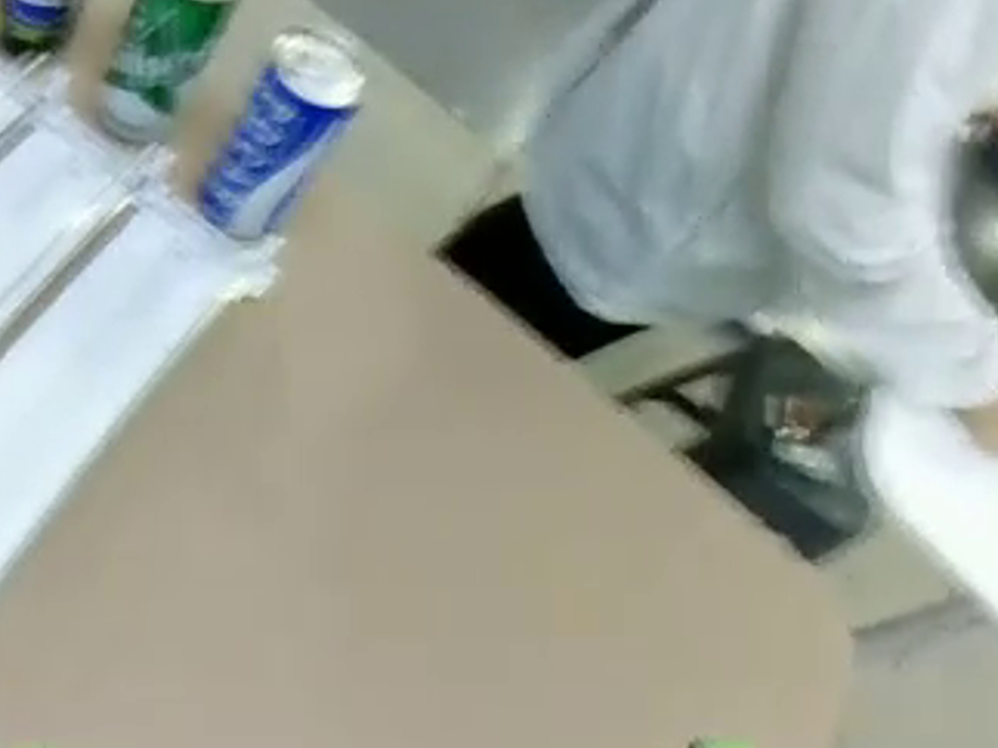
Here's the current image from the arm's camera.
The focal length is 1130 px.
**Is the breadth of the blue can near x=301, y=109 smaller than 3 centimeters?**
no

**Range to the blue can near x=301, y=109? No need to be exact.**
21 inches

